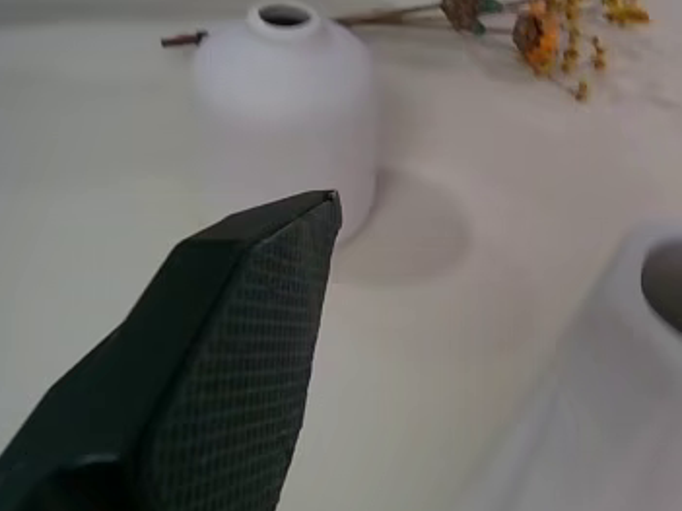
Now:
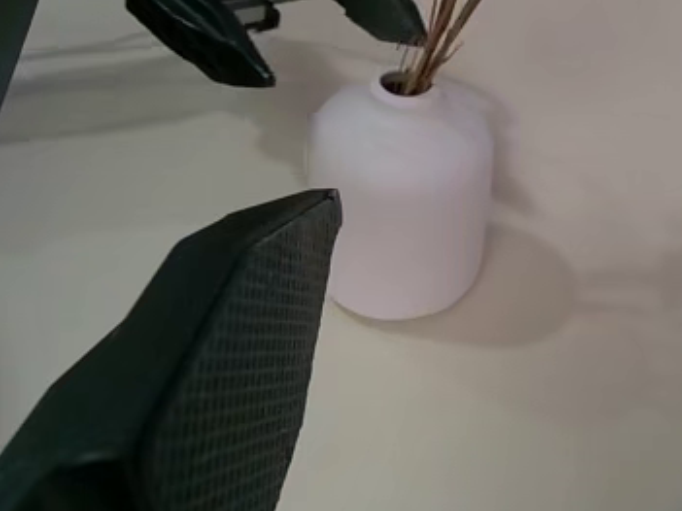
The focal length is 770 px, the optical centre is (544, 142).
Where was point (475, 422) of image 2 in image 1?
[350, 356]
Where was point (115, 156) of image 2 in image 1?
[9, 93]
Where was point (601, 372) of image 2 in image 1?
[483, 312]
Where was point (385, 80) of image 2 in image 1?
[267, 13]
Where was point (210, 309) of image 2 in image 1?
on the gripper
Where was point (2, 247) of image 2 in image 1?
out of view
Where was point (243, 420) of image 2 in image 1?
on the gripper
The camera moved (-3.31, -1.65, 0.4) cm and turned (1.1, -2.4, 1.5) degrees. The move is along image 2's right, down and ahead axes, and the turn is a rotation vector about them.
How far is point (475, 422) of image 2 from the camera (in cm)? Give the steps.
In image 1: (350, 356)
Lens distortion: small
With the camera's turn undone = (350, 356) rotated by (-1.1, 2.4, -1.5) degrees = (389, 374)
Parallax in x = 389 - 475 = -86 px
Pixels from centre = 389 - 544 = -155 px
Depth = (focal length * move right - pixels from centre * move ahead) / parallax = (770 * (-3.31) - (-155) * 0.4) / (-86) = (-2548.7 - (-62)) / (-86) = -2486.7 / (-86) = 28.9 cm
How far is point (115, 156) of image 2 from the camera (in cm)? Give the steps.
In image 1: (9, 93)
Lens distortion: too large to triangulate
Depth by eye: about 36.8 cm
